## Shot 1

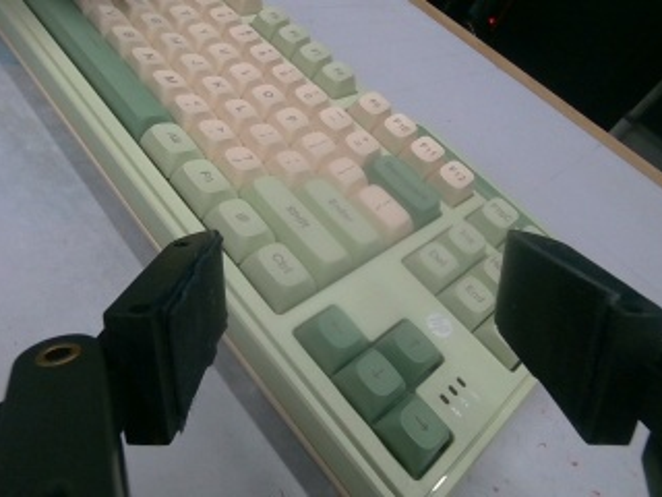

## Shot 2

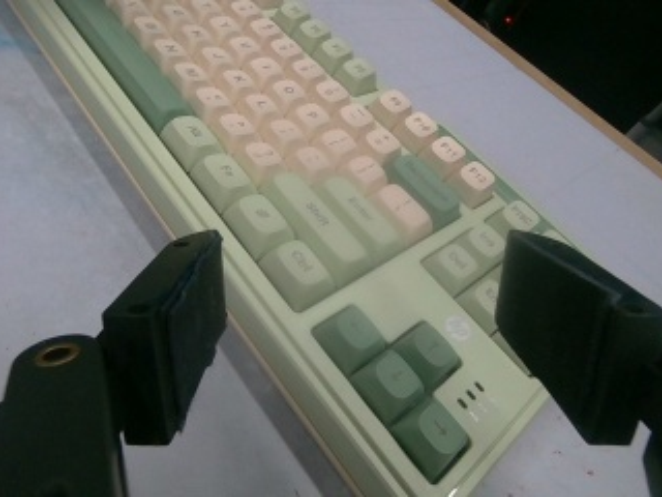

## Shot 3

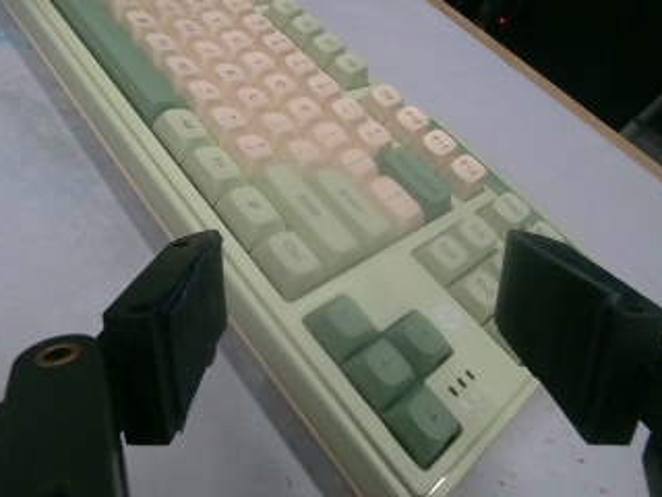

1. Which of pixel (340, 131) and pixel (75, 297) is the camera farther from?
Between pixel (340, 131) and pixel (75, 297), the greater distance from the camera belongs to pixel (340, 131).
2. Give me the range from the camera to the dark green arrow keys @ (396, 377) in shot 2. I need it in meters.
Along the camera's viewing axis, the dark green arrow keys @ (396, 377) in shot 2 is 0.137 metres out.
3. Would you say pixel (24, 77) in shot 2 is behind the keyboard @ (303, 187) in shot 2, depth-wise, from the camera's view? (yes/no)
yes
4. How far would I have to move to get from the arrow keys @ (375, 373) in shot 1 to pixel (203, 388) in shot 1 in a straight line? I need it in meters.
As the crow flies, the arrow keys @ (375, 373) in shot 1 to pixel (203, 388) in shot 1 is 0.057 metres.
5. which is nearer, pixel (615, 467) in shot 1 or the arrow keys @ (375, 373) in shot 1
When pixel (615, 467) in shot 1 and the arrow keys @ (375, 373) in shot 1 are compared by distance to the camera, the closer is the arrow keys @ (375, 373) in shot 1.
